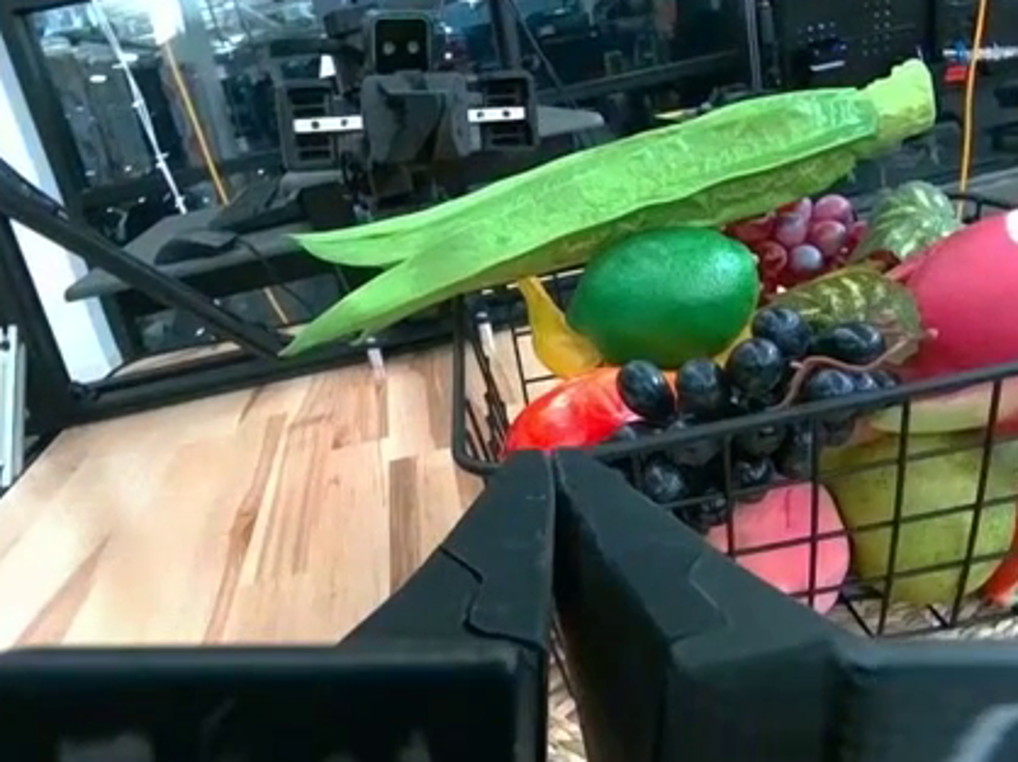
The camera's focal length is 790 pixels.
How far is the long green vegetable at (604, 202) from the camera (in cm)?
35.5
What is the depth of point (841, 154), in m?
0.348
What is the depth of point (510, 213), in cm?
36.4
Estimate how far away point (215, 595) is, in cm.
43.5
